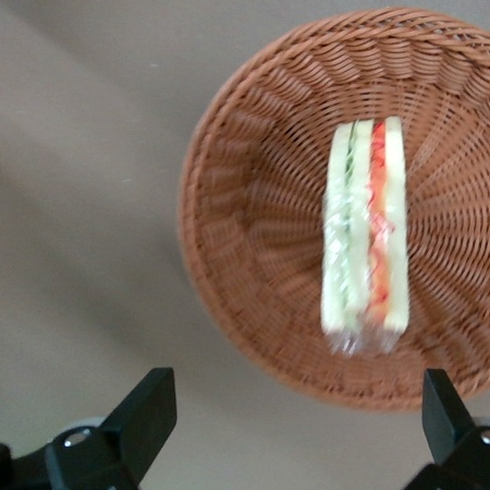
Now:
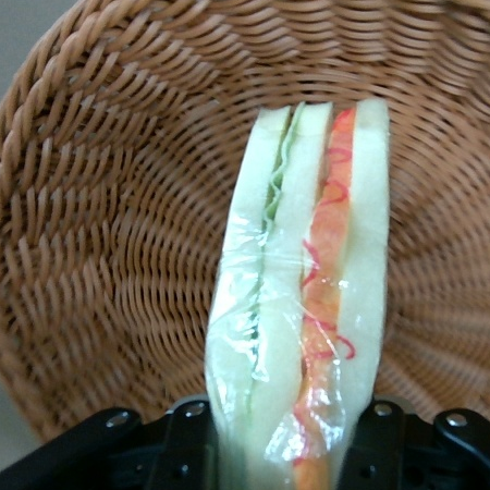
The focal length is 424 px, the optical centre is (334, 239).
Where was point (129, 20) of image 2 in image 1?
[271, 70]
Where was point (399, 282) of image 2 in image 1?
[426, 212]
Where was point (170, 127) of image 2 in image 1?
[282, 127]
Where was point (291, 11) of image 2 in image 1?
[356, 56]
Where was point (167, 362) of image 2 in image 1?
[281, 276]
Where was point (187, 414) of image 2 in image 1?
on the gripper
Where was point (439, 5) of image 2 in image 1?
[439, 49]
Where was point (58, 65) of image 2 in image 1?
[234, 98]
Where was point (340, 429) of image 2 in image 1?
moved
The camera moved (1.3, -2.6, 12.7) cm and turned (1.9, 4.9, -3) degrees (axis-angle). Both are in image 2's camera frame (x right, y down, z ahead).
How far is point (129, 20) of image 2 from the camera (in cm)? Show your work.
Match in image 1: (271, 70)
Lens distortion: small
With the camera's turn undone = (271, 70) rotated by (-1.9, -4.9, 3) degrees = (243, 80)
Shift in x = 243 - 129 = 114 px
Pixels from centre = 243 - 334 = -91 px
Depth = (focal length × move right - pixels from centre × move ahead) / shift = (424 × 1.3 - (-91) × 12.7) / 114 = (551.2 - (-1155.7)) / 114 = 1706.9 / 114 = 15.0 cm
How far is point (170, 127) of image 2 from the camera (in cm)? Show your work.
Match in image 1: (282, 127)
Lens distortion: small
With the camera's turn undone = (282, 127) rotated by (-1.9, -4.9, 3) degrees = (251, 137)
Shift in x = 251 - 170 = 81 px
Pixels from centre = 251 - 334 = -83 px
Depth = (focal length × move right - pixels from centre × move ahead) / shift = (424 × 1.3 - (-83) × 12.7) / 81 = (551.2 - (-1054.1)) / 81 = 1605.3 / 81 = 19.8 cm
